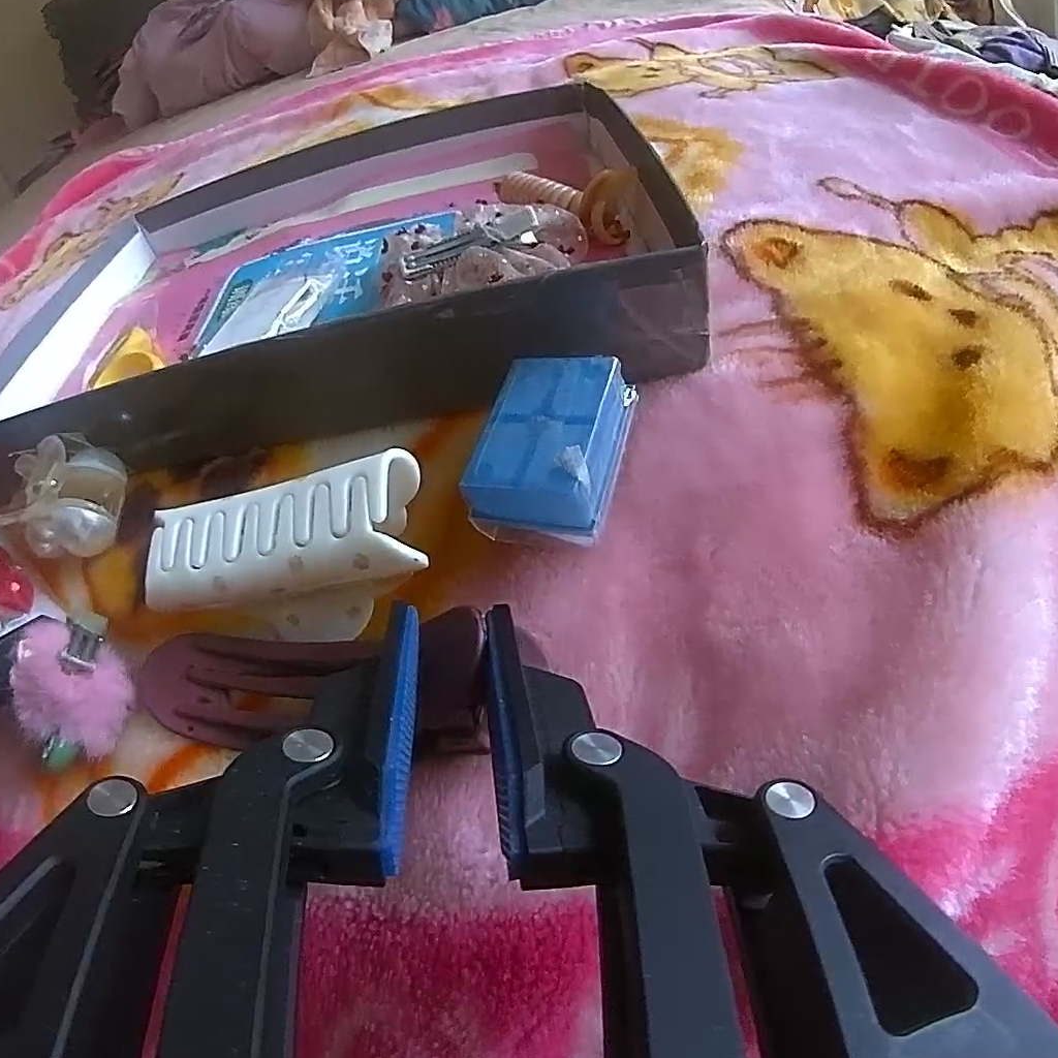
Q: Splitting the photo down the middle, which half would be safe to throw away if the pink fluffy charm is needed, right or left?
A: right
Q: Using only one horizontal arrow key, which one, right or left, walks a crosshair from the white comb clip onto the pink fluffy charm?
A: left
